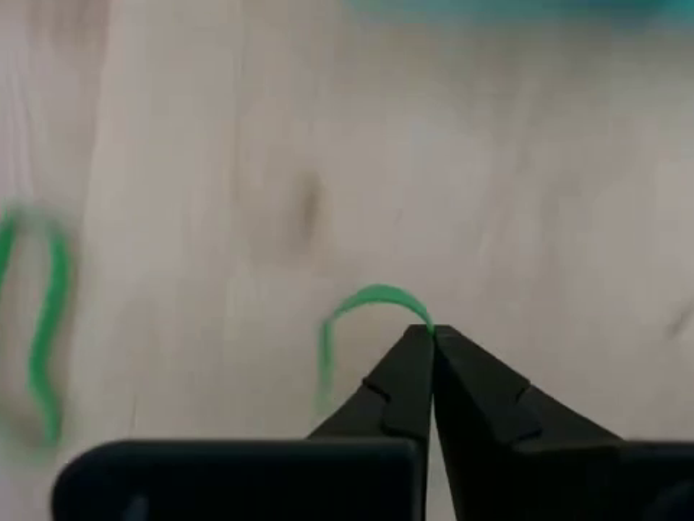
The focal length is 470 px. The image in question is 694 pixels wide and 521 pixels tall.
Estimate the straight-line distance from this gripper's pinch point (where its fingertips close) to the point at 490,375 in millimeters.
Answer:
32

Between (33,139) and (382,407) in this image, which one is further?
(33,139)

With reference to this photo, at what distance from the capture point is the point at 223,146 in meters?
0.160

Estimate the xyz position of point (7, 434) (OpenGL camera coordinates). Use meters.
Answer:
(-0.102, -0.052, -0.148)

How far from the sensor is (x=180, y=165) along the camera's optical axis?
16.0 cm

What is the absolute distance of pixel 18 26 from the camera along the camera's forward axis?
0.555 feet

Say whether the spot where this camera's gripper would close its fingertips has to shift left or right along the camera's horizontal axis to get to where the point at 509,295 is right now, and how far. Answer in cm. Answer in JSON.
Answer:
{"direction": "right", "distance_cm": 3.4}

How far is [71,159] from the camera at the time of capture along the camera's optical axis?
0.161 meters

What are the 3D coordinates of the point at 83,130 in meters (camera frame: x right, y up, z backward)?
(-0.087, 0.043, -0.163)

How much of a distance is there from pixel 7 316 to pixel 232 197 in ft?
0.255

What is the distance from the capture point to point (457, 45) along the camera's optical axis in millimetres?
163

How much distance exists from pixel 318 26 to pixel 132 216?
0.090 m

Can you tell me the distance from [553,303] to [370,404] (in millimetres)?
103

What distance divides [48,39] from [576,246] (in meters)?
0.192

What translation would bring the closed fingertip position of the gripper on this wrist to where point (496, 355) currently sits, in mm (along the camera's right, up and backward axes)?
(29, -11, -39)

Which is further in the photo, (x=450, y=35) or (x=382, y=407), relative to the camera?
(x=450, y=35)

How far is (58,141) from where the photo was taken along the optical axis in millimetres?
162

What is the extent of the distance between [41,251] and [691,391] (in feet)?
0.703

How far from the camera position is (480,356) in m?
0.085

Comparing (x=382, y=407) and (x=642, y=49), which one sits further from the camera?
(x=642, y=49)

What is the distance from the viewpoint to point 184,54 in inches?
6.53

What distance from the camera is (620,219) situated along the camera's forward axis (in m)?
0.152

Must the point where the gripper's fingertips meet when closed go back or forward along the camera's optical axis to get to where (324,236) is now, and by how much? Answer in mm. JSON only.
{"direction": "forward", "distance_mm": 47}

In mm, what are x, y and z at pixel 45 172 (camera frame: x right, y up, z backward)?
(-98, 29, -161)

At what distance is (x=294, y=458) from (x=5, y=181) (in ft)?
0.556
